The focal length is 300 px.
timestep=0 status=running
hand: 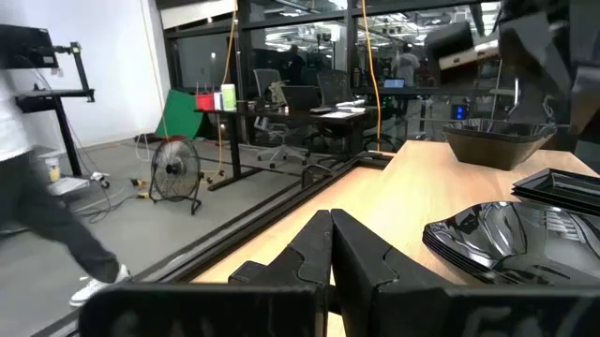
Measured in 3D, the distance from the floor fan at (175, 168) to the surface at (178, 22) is 2.92 meters.
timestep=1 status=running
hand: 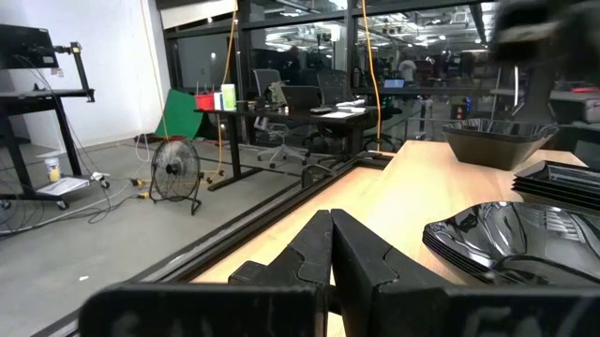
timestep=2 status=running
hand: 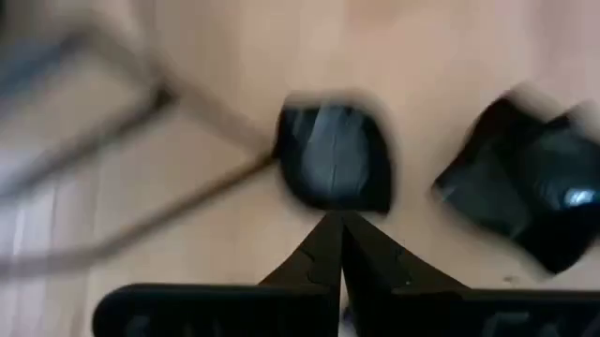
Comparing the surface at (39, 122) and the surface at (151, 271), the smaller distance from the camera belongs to the surface at (151, 271).
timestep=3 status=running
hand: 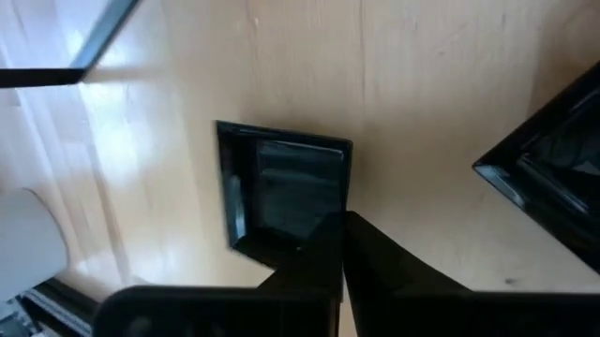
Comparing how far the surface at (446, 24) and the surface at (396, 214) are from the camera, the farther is the surface at (396, 214).
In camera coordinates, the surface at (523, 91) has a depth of 0.09 meters.
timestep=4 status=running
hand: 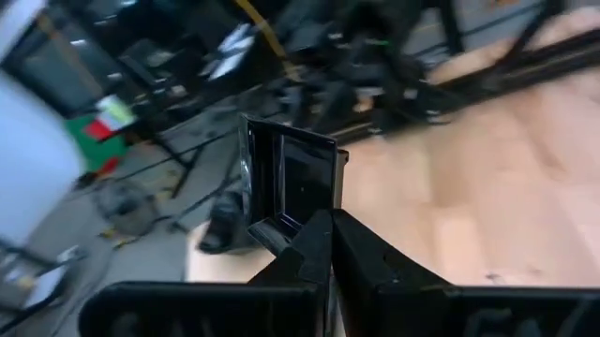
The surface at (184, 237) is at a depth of 2.46 meters.
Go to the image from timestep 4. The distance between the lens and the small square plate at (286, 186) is 0.14 meters.
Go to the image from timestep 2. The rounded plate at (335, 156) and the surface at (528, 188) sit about 0.13 meters from each other.
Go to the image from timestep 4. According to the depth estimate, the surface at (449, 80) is 0.58 meters from the camera.
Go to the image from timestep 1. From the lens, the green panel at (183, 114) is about 4.85 meters away.
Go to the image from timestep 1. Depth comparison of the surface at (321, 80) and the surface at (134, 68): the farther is the surface at (134, 68).
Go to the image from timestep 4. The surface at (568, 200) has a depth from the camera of 0.35 meters.
